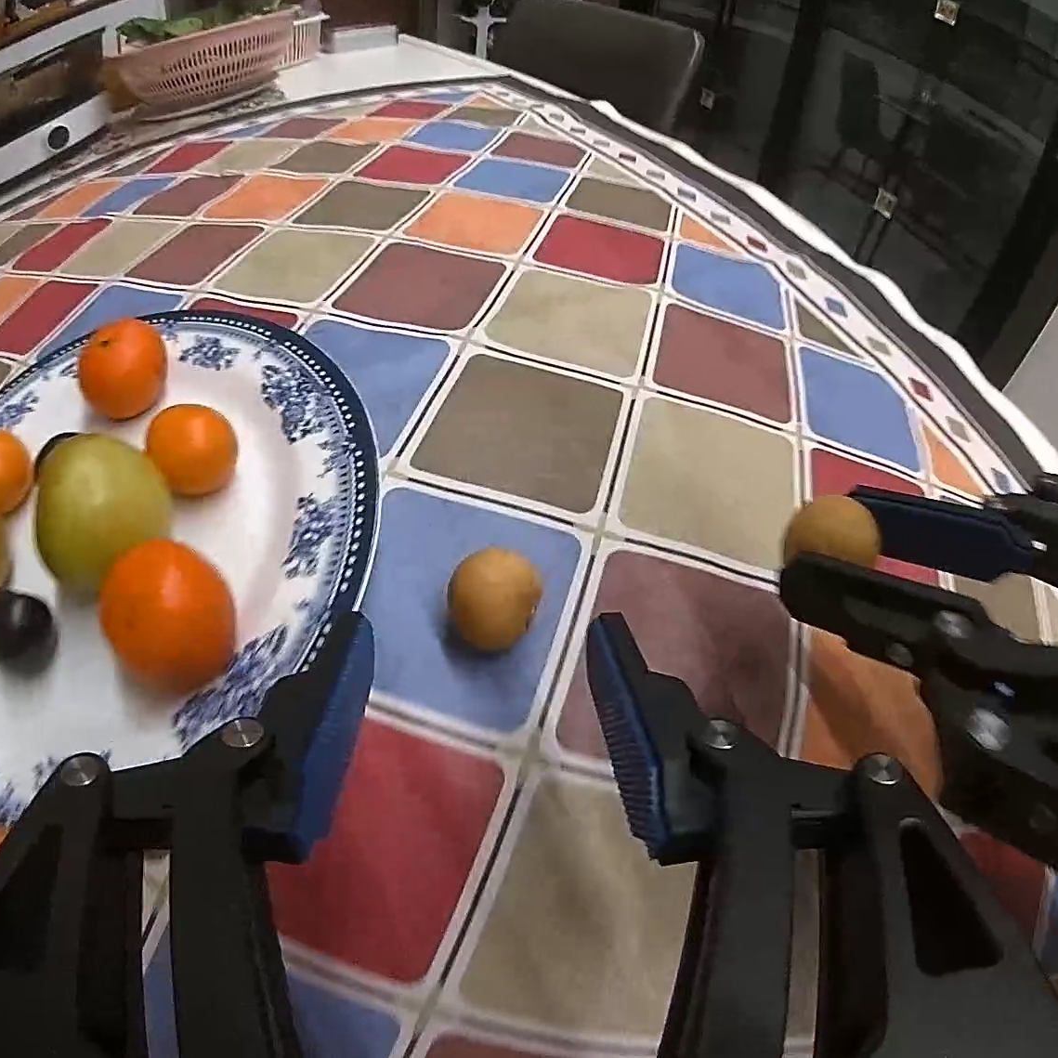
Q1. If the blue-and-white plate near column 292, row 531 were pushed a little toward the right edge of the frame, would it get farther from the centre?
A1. no

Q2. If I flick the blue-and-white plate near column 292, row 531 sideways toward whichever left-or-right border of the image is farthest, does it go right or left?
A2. right

